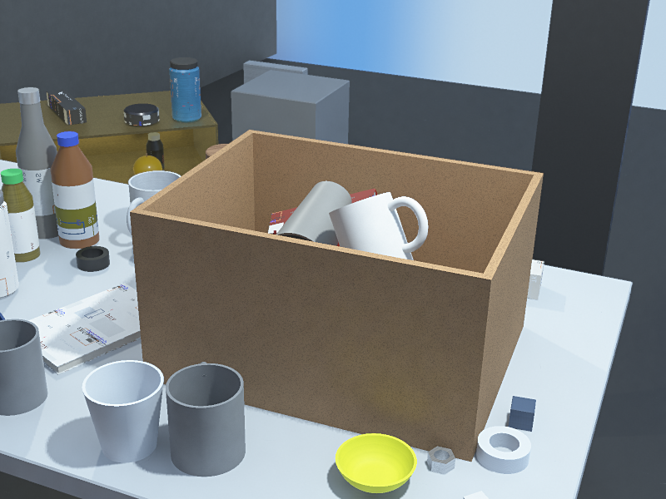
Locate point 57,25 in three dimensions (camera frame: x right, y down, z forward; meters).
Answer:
(-1.271, -1.033, 4.207)

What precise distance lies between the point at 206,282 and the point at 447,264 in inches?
14.23

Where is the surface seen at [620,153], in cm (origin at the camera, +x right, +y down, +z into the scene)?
(66.9, -22.4, 212.4)

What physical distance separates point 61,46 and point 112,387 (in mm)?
3605

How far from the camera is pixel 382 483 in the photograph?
3.055 ft

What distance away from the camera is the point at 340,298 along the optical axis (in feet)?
3.099

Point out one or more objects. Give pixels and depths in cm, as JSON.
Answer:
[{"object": "mug", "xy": [378, 226], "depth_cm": 95.8}]

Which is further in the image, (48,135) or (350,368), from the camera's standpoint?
(48,135)

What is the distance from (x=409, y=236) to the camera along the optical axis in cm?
121.7

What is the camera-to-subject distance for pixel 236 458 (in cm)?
95.3

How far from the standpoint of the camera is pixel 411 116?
497.0 centimetres

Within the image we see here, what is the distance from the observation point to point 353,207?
3.146 feet

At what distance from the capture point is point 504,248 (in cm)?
93.4

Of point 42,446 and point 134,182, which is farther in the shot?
point 134,182

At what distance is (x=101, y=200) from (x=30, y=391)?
1.975 ft

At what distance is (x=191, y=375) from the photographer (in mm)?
971

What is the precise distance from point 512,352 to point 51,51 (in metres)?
3.572

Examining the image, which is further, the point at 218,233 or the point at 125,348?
the point at 125,348
